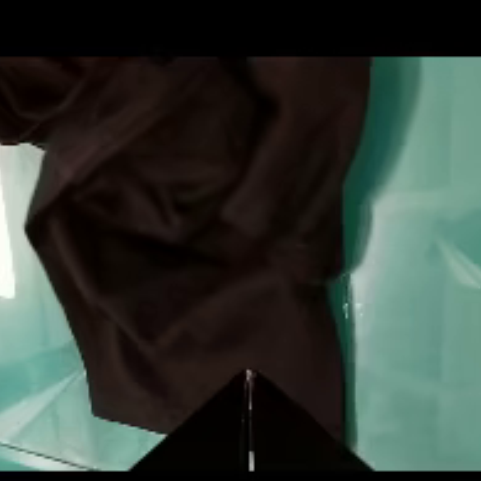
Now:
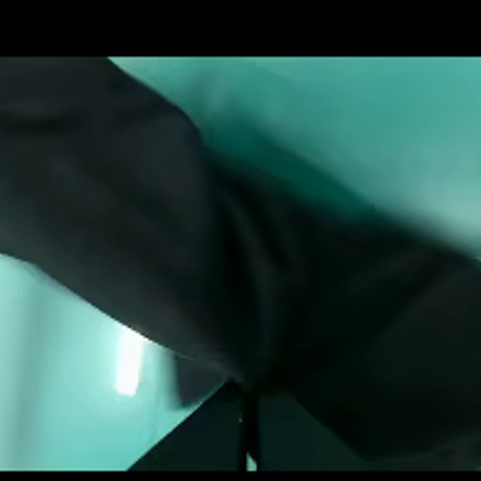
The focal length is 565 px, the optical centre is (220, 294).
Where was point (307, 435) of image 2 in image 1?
on the gripper
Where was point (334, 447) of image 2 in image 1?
on the gripper
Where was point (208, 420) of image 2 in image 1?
on the gripper
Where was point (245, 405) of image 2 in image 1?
on the gripper
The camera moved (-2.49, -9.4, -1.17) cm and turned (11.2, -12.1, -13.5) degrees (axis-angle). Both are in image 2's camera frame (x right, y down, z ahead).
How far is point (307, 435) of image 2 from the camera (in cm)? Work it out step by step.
In image 1: it moves with the camera, so can't triangulate
Estimated depth ≈ 12.1 cm
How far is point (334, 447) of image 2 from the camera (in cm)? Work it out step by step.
In image 1: it moves with the camera, so can't triangulate
Estimated depth ≈ 11.5 cm
